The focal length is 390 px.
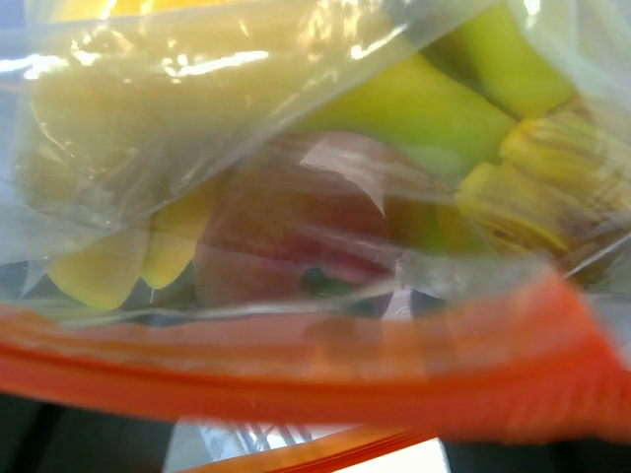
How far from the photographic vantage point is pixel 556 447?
64mm

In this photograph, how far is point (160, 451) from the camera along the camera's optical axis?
0.357 feet

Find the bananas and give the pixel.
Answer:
(434, 109)

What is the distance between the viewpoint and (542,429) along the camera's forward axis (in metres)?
0.067

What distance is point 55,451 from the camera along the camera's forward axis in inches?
2.56

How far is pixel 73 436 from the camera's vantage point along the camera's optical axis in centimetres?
6.9

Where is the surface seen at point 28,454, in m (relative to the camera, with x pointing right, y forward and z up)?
(-0.046, 0.061, -0.034)

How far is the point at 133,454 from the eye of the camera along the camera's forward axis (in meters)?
0.092

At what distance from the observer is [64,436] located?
2.61 inches

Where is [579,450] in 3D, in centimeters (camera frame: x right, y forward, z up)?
(4.1, 6.0, -3.3)

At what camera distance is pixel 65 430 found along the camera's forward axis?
6.7cm

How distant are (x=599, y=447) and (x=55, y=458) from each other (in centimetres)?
8.8
